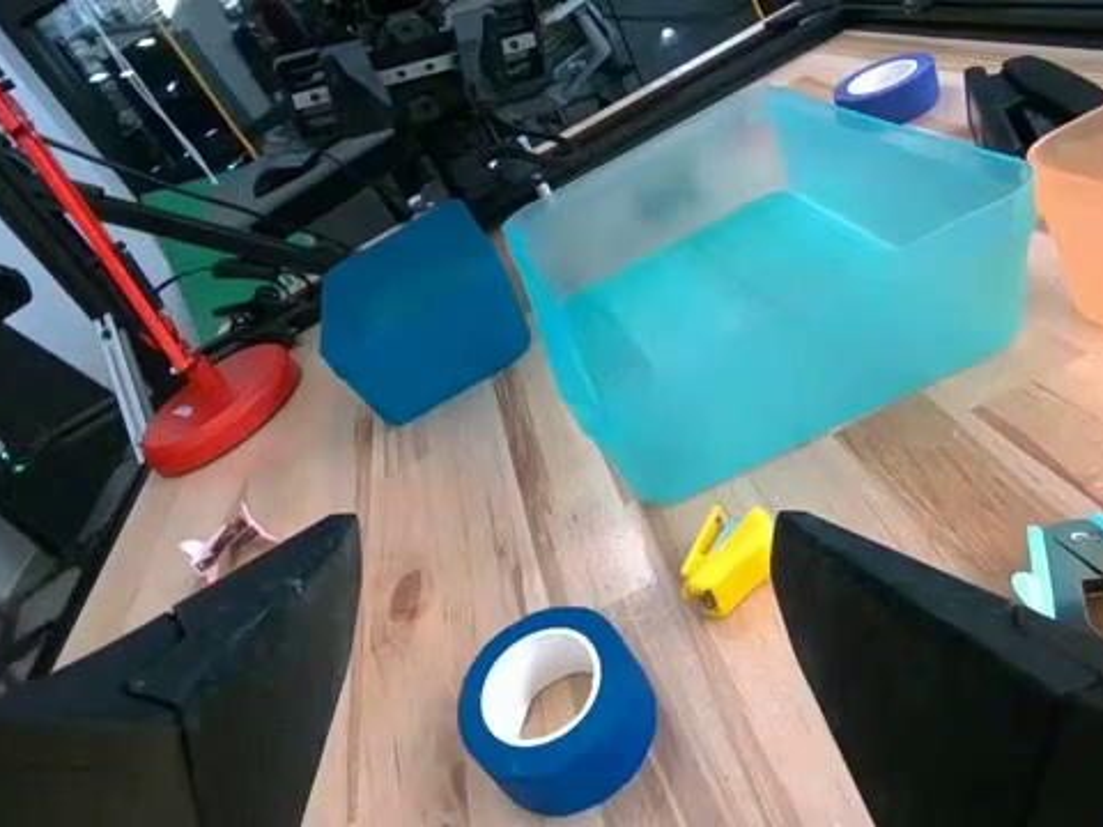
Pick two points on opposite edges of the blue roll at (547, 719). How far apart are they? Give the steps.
Actual span: about 6.0 cm
Edge pixels: (480, 764), (635, 661)
Apparent span = sqrt((635 - 480)^2 + (764 - 661)^2) = 186 px
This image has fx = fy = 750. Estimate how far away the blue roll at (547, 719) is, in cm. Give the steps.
Distance = focal length * actual span / apparent span = 750 * 6.0 / 186 = 24.2 cm
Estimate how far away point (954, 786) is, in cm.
7.1
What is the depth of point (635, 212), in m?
0.520
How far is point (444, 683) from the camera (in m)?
0.299
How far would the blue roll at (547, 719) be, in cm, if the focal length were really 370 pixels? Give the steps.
Distance = focal length * actual span / apparent span = 370 * 6.0 / 186 = 11.9 cm
